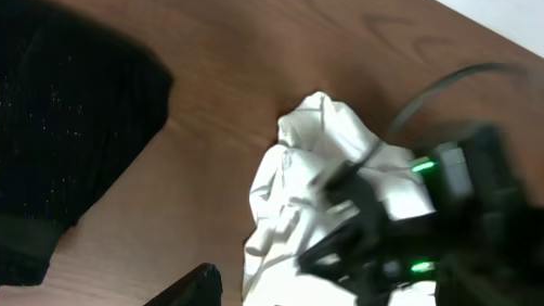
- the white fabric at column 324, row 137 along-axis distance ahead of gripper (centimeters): 35.4
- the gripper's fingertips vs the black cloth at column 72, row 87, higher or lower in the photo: lower
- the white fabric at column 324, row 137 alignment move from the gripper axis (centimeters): right by 0.5, down by 11.0
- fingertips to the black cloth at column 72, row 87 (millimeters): 370
